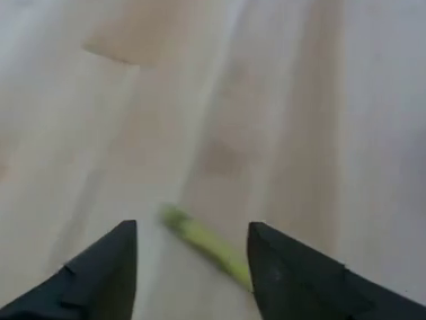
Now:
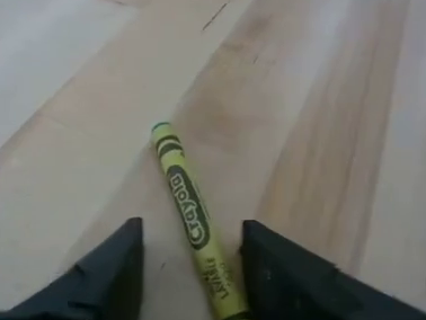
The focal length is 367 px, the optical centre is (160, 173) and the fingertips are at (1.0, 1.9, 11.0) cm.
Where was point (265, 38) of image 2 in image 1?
[242, 83]
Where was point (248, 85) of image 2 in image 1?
[238, 124]
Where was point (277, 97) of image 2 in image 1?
[260, 132]
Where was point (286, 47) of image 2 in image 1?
[258, 89]
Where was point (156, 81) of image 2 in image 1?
[174, 131]
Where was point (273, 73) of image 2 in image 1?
[253, 112]
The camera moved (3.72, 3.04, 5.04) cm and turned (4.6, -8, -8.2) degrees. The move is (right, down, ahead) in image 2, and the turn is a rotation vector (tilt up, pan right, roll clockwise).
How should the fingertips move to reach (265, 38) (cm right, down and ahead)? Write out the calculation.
Same point in image 1: (242, 83)
Lens distortion: small
With the camera's turn undone = (242, 83) rotated by (-4.6, 8, 8.2) degrees = (307, 127)
Shift in y = 127 - 38 = 89 px
Pixels from centre = 127 - 173 = -46 px
Depth = (focal length · move down - pixels from centre · move ahead) / shift = (367 · 3.04 - (-46) · 5.04) / 89 = (1115.68 - (-231.84)) / 89 = 1347.52 / 89 = 15.1 cm
Right of the camera = (x - centre x) · depth / focal length = (265 - 160) · 15.1 / 367 = 4.3 cm
Down from the camera = (y - centre y) · depth / focal length = (38 - 173) · 15.1 / 367 = -5.6 cm
Offset = (right, down, depth) - fingertips = (4.3, -5.6, 15.1) - (1.0, 1.9, 11.0) = (3.3, -7.5, 4.1) cm
Between the fingers? no
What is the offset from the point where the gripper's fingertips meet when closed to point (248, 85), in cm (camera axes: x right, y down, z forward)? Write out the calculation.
Same point in image 1: (238, 124)
Lens distortion: small
With the camera's turn undone = (238, 124) rotated by (-4.6, 8, 8.2) degrees = (297, 168)
Shift in y = 168 - 85 = 83 px
Pixels from centre = 168 - 173 = -5 px
Depth = (focal length · move down - pixels from centre · move ahead) / shift = (367 · 3.04 - (-5) · 5.04) / 83 = (1115.68 - (-25.2)) / 83 = 1140.88 / 83 = 13.7 cm
Right of the camera = (x - centre x) · depth / focal length = (248 - 160) · 13.7 / 367 = 3.3 cm
Down from the camera = (y - centre y) · depth / focal length = (85 - 173) · 13.7 / 367 = -3.3 cm
Offset = (right, down, depth) - fingertips = (3.3, -3.3, 13.7) - (1.0, 1.9, 11.0) = (2.3, -5.2, 2.7) cm
Between the fingers? no
